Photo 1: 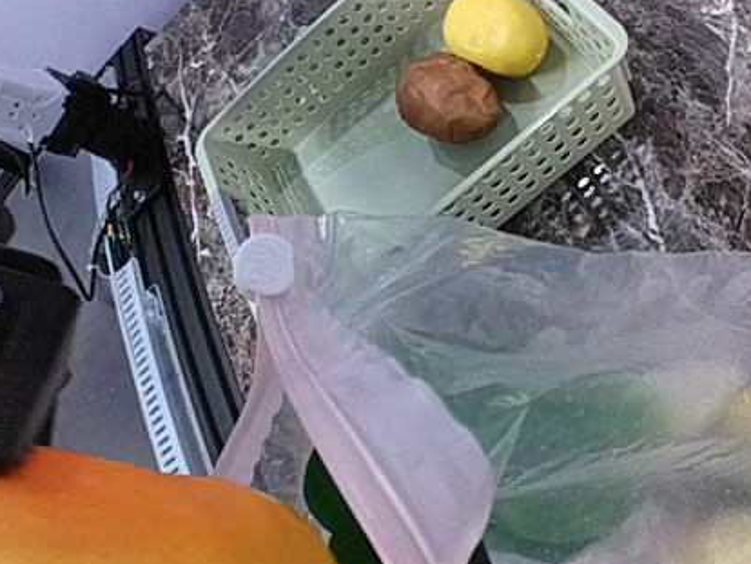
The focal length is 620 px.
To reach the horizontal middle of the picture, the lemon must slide left.
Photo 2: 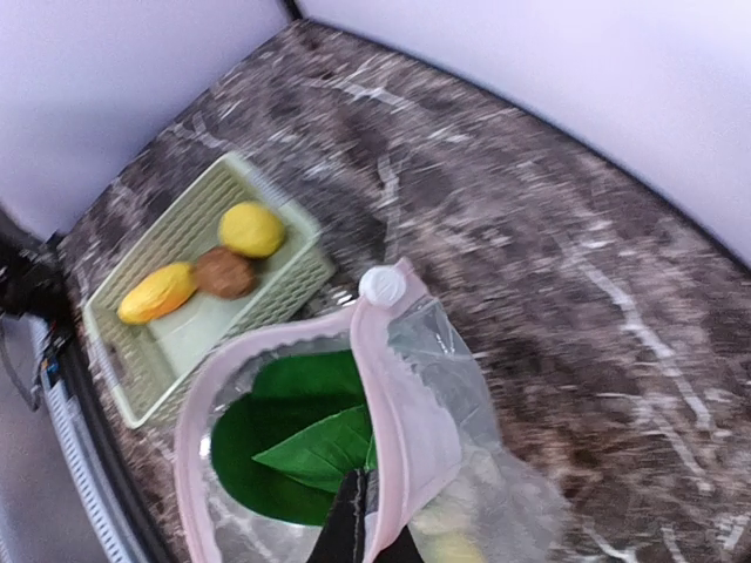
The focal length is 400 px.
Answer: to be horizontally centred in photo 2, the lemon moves right.
